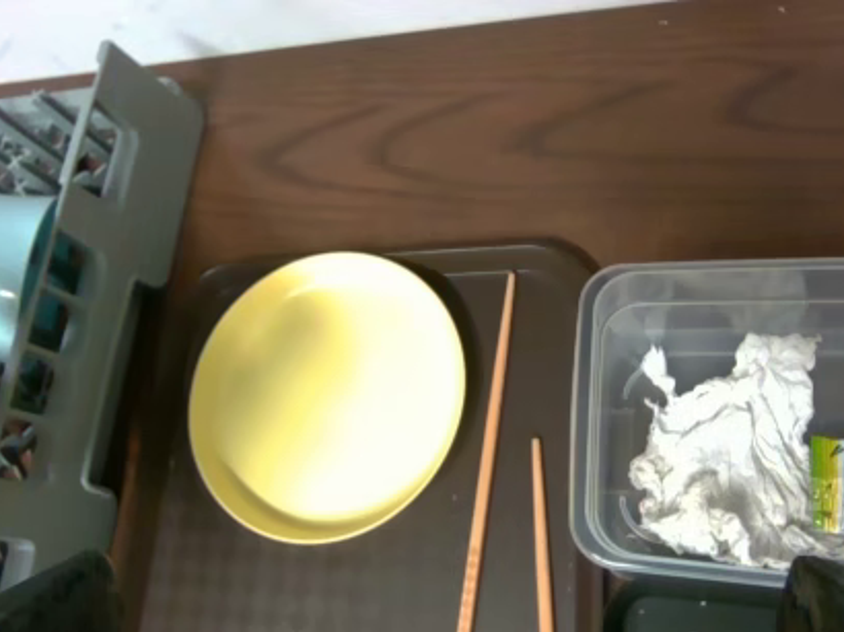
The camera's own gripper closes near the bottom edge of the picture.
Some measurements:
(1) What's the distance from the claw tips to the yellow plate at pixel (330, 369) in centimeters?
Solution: 35.0 centimetres
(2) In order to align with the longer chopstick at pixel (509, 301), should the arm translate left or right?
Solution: Right
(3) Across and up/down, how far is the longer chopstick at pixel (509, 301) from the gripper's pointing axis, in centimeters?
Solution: 4.0 centimetres to the right and 6.4 centimetres down
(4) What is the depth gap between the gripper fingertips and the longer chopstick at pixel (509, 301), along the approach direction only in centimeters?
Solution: 32.2 centimetres
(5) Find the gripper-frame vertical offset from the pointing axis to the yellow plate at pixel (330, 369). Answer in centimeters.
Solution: 11.1 centimetres down
